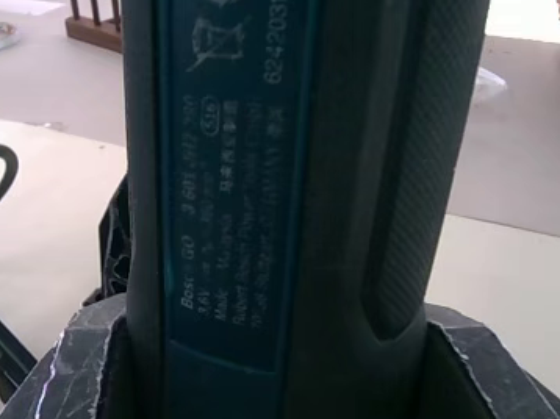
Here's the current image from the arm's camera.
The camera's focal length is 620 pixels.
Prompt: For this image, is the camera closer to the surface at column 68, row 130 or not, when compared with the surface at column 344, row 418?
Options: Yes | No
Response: No

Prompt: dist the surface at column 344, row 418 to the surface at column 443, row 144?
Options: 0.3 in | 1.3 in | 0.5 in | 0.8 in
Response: 1.3 in

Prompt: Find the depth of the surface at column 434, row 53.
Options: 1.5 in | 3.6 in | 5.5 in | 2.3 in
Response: 2.3 in

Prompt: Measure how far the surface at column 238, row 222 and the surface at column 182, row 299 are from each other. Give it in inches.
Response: 0.5 in

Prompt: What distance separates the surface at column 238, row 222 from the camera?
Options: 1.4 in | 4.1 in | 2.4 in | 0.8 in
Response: 2.4 in

